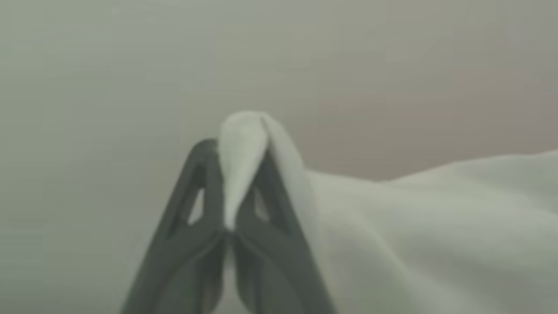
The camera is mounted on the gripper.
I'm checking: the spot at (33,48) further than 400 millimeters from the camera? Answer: No
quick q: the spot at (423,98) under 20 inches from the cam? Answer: Yes
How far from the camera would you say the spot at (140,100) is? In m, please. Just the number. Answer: 0.291
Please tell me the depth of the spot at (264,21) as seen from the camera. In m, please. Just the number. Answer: 0.265
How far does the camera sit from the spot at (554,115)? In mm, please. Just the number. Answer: 295
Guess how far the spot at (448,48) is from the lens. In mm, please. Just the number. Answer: 275
